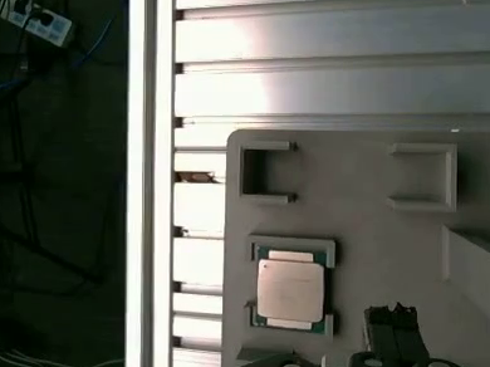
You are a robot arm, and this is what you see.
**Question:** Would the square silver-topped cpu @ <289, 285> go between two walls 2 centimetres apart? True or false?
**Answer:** false

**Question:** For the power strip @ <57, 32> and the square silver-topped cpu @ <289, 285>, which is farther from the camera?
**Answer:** the power strip

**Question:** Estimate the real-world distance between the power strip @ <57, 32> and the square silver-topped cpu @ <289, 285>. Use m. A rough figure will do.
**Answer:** 1.15 metres

